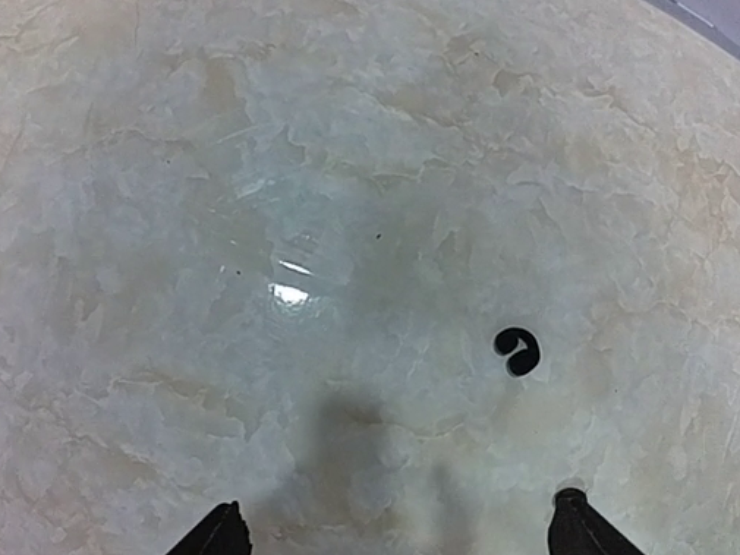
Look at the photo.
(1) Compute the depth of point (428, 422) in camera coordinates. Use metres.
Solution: 0.255m
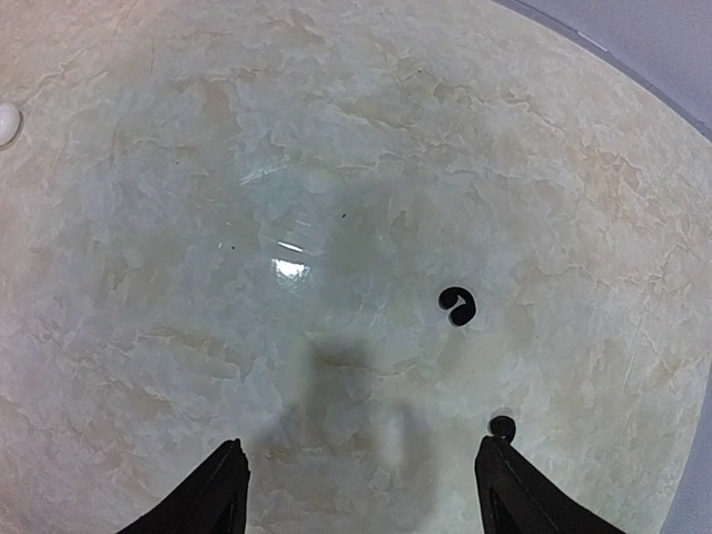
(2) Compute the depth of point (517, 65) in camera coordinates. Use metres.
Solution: 0.291m
